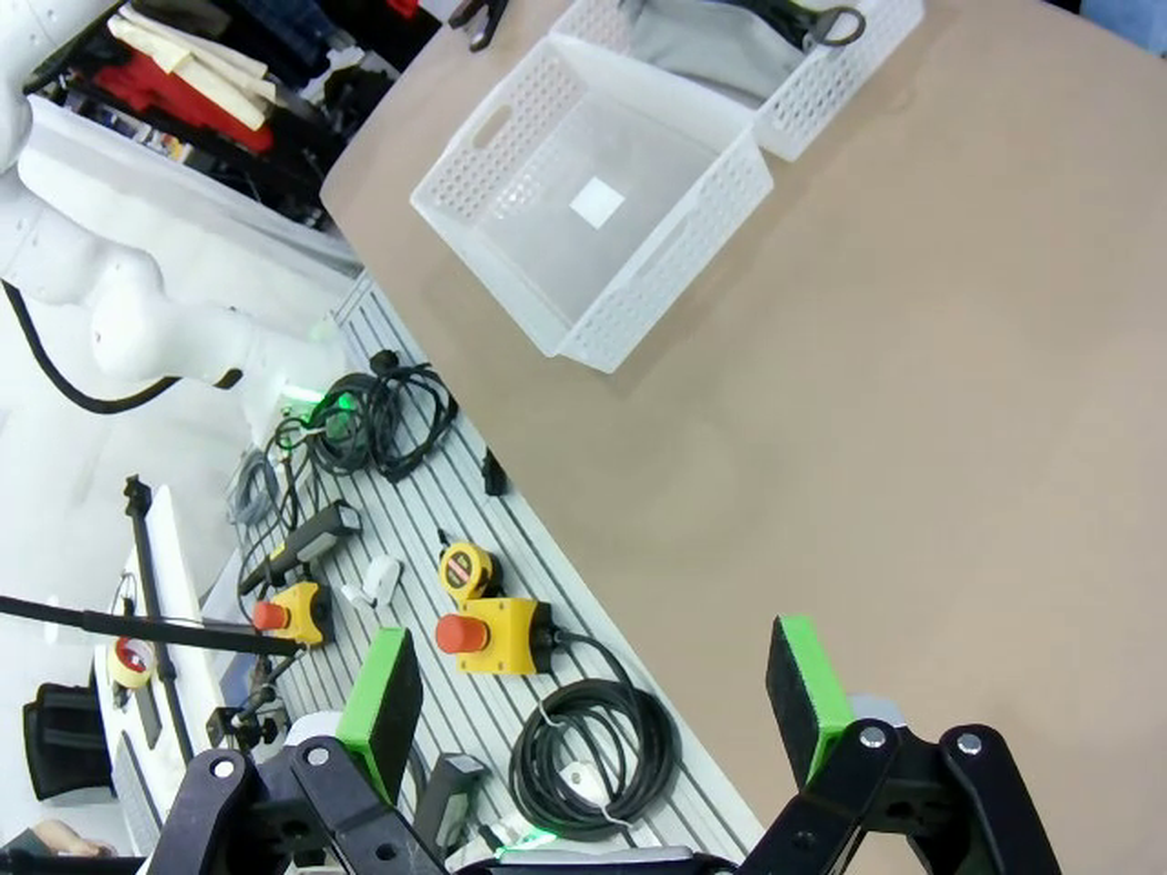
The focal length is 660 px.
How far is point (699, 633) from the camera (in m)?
0.412
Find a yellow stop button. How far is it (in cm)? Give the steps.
Location: (484, 629)
Edges: (436, 636), (551, 636)
Size in pixels = 551 − 436 = 115 px
Real size ≈ 11.0 cm
Depth = focal length × real size / size in pixels = 660 × 11.0 / 115 = 63.1 cm
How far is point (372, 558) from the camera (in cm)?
82.2
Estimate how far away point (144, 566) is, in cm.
105.3
